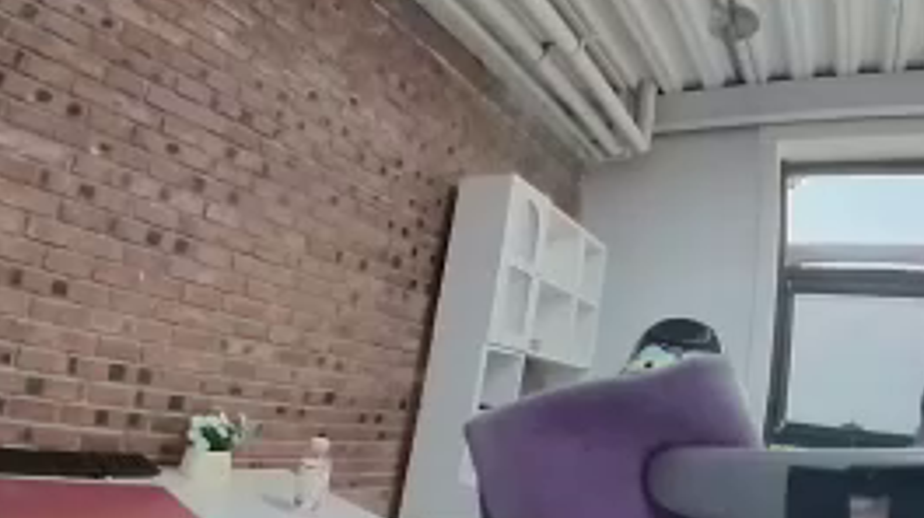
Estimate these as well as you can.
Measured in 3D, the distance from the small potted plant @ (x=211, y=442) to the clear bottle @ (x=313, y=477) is 28.5 cm.
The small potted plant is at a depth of 123.3 cm.
